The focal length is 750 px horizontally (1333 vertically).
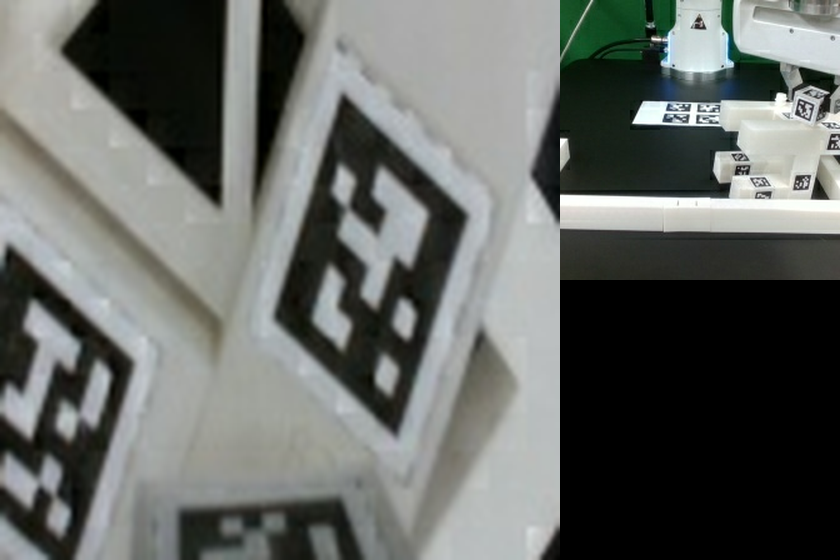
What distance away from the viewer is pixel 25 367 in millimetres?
106

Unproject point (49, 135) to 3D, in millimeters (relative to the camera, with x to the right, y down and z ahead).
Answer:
(-34, -12, 109)

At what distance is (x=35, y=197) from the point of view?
0.343 ft

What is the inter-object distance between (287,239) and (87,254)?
0.093ft

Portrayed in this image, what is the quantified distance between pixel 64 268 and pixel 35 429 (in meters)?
0.01

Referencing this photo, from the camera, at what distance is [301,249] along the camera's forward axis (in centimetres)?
10.7

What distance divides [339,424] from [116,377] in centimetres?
3.3

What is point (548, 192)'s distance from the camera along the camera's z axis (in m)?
0.20

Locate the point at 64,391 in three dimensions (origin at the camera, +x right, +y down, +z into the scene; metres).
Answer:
(-0.031, 0.009, 0.106)

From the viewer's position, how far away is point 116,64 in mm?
186

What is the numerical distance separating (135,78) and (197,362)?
90 millimetres

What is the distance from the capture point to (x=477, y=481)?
0.14 m

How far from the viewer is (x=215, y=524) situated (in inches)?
3.14

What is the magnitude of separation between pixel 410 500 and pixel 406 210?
0.080 feet

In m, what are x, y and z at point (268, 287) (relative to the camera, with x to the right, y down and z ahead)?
(-0.002, 0.001, 0.107)

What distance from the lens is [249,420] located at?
109 mm

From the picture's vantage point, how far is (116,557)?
10.9 centimetres

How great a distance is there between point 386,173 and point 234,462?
0.106 feet
